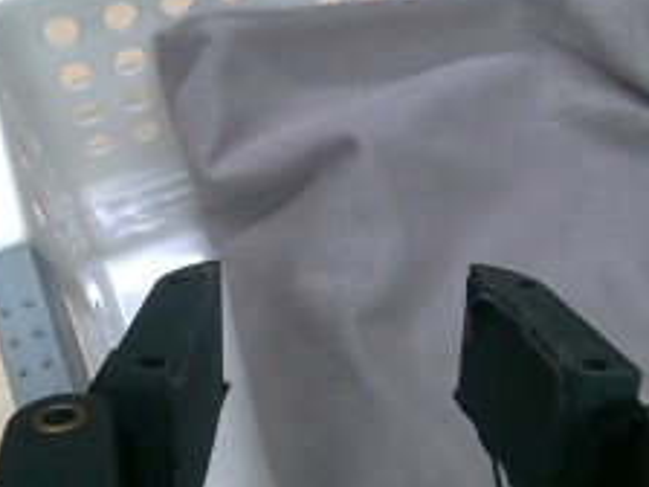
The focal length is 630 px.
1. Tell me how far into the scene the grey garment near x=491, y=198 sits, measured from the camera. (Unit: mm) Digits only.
205
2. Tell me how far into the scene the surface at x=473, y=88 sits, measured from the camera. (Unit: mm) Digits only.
212
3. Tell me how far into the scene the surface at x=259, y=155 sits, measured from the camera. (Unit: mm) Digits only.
181
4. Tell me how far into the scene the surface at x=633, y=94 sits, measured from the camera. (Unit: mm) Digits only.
226
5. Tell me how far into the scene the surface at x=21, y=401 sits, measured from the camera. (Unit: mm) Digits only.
104
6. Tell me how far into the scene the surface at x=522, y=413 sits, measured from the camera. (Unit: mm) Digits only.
85
